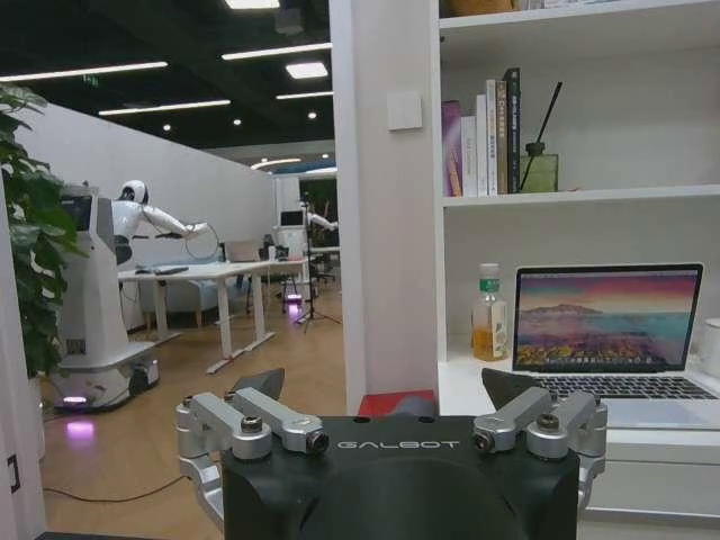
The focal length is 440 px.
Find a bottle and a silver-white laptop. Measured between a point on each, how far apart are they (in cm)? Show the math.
Bottle: pixel (491, 308), depth ≈ 91.0 cm
Silver-white laptop: pixel (603, 331), depth ≈ 77.6 cm
Offset across the image ≈ 16.3 cm
Depth offset = 91.0 - 77.6 = 13.4 cm
Total distance = √(offset across the image² + depth offset²) = √(16.3² + 13.4²) = 21.1 cm
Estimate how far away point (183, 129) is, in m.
7.09
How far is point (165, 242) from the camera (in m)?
4.78
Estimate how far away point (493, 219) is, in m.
1.11
